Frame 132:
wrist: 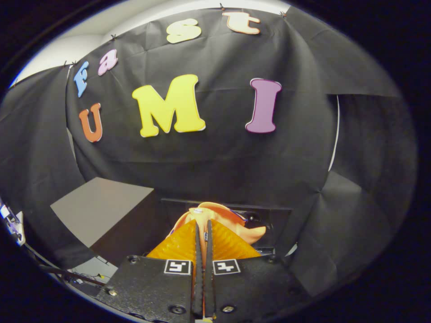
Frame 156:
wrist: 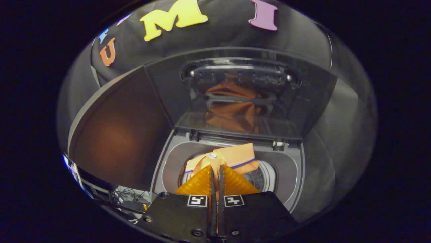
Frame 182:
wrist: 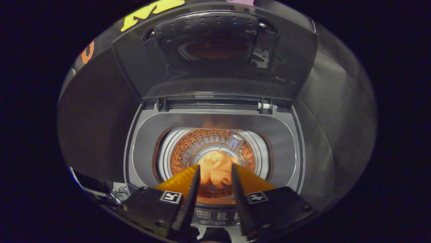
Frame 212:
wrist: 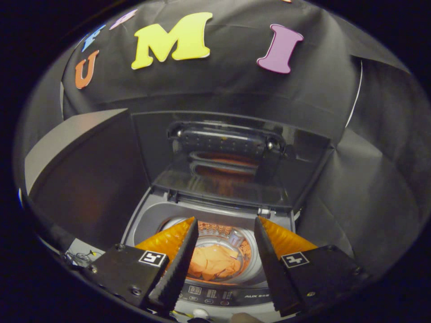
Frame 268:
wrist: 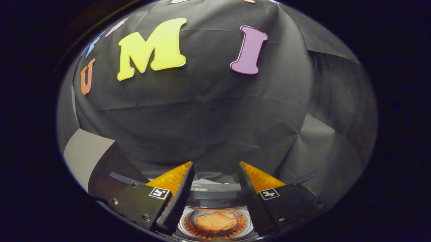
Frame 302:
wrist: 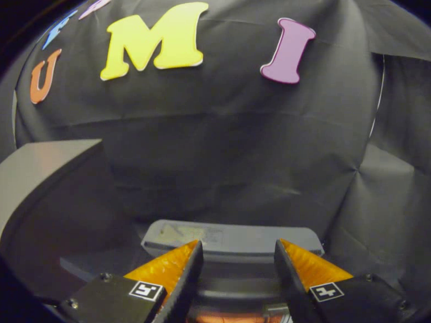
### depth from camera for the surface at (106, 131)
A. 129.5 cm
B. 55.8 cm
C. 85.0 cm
B.

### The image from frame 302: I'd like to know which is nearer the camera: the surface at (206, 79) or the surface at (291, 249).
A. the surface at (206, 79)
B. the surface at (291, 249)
B.

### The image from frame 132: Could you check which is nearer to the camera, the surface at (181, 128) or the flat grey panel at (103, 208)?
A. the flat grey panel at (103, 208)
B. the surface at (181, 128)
A.

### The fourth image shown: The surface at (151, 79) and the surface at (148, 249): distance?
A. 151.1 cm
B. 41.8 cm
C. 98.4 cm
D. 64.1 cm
D.

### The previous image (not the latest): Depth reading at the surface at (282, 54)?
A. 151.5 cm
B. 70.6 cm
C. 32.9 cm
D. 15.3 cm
C.

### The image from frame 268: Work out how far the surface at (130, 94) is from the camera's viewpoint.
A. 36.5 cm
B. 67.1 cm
A.

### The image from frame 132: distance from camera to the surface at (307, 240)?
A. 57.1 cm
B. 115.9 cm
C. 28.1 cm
A.

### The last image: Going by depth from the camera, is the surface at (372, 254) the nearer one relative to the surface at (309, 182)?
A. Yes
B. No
A.

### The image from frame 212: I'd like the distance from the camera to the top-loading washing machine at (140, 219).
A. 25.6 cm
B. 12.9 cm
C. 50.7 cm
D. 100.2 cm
A.

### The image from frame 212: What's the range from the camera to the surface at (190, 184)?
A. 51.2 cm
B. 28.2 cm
B.

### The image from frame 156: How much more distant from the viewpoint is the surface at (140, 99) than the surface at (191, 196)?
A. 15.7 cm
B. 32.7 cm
A.

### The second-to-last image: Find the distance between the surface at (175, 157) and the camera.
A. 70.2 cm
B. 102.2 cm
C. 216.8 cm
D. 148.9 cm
A.

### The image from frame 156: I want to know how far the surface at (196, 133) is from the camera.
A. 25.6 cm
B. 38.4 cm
A.

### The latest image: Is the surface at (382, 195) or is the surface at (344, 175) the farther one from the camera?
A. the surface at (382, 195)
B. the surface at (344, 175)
B.

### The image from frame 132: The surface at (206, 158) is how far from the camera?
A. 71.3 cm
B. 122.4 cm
A.

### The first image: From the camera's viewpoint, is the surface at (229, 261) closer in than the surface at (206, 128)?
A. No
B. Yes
B.

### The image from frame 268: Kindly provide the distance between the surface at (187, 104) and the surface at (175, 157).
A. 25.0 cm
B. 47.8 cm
B.

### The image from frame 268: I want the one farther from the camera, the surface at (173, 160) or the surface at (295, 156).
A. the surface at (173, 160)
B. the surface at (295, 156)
A.

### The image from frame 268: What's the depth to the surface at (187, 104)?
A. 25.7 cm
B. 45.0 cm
B.

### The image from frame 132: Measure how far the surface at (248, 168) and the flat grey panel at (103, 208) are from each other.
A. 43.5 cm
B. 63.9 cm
B.

